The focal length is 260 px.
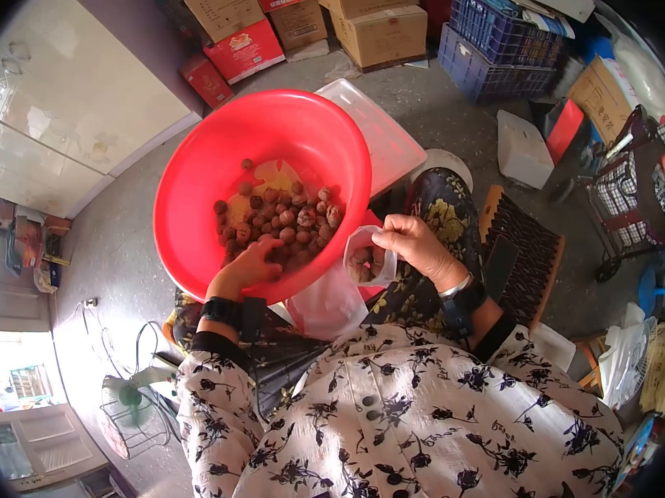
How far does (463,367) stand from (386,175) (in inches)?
18.87

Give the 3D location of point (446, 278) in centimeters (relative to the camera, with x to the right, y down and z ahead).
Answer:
(17.3, 4.4, 36.0)

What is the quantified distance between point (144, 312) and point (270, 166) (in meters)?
1.045

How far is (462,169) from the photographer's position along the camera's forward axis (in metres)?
0.752

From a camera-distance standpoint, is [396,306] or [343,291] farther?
[343,291]

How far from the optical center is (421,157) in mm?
585

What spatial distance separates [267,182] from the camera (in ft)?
2.096

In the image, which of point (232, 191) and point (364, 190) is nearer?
point (364, 190)

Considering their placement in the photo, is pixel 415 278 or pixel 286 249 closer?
pixel 415 278

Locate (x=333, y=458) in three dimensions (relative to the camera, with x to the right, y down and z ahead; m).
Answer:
(0.003, 0.194, 0.179)

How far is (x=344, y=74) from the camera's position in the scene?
1032 millimetres

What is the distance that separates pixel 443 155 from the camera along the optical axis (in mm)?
790

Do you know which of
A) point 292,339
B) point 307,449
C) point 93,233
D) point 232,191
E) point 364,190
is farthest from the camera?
point 93,233

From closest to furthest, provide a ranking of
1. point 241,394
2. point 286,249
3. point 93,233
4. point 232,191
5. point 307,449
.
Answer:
point 307,449
point 241,394
point 286,249
point 232,191
point 93,233

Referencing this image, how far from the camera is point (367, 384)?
10.45 inches

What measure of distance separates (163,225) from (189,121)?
1026 mm

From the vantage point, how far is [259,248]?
1.486 ft

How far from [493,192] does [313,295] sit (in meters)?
0.516

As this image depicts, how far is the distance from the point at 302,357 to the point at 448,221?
35.4cm

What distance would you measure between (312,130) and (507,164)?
0.748m

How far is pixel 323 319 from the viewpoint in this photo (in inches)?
19.52

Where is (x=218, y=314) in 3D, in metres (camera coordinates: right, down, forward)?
(-0.163, 0.094, 0.334)

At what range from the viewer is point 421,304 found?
0.414 m
